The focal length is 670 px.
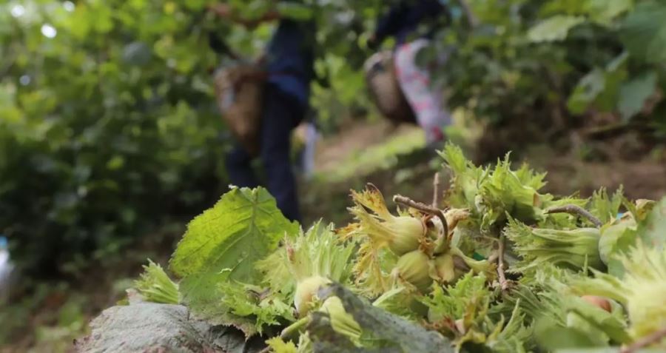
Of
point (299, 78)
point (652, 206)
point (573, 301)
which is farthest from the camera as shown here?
point (299, 78)

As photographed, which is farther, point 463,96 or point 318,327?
point 463,96

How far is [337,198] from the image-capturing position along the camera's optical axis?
319 centimetres

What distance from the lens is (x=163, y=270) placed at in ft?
1.92

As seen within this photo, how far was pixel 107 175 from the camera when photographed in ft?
10.4

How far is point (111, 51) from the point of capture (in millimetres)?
3211

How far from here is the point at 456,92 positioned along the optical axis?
306cm

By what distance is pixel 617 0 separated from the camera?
5.56ft

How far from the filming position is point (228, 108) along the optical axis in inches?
103

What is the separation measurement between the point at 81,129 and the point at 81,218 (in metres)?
0.44

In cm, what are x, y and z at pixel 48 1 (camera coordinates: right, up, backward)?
(-131, 81, -309)

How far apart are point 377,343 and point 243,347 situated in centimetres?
15

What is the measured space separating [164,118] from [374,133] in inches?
175

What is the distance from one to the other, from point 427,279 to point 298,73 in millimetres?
2226

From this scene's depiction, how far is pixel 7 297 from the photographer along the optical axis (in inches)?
113

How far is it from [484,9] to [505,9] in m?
0.08

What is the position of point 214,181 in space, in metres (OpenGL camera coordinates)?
(-0.64, -0.03, -3.62)

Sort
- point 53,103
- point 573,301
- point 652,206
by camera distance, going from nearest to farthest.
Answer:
1. point 573,301
2. point 652,206
3. point 53,103

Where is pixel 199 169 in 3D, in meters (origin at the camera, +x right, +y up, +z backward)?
(-0.70, 0.04, -3.53)

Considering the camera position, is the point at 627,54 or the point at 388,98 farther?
the point at 388,98

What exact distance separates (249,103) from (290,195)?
15.2 inches

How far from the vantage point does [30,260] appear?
119 inches

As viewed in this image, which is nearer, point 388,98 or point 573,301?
point 573,301
